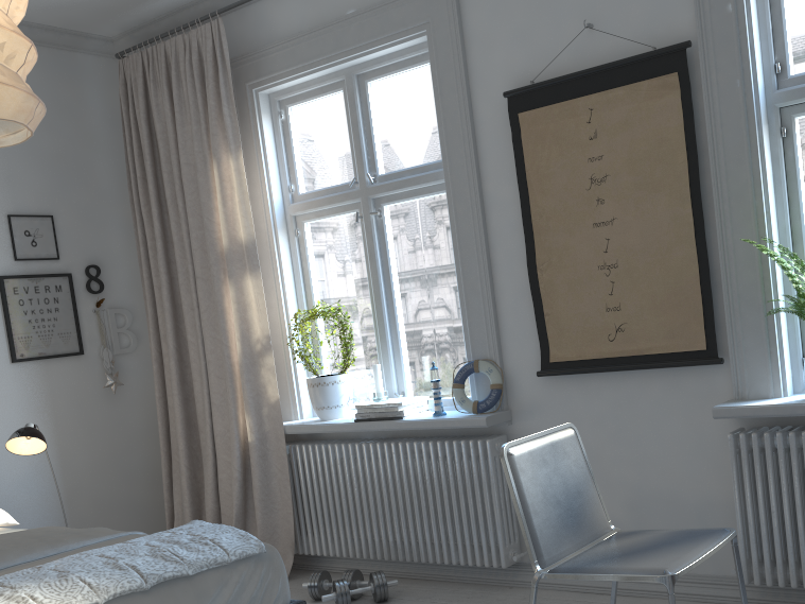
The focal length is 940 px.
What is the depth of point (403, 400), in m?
4.231
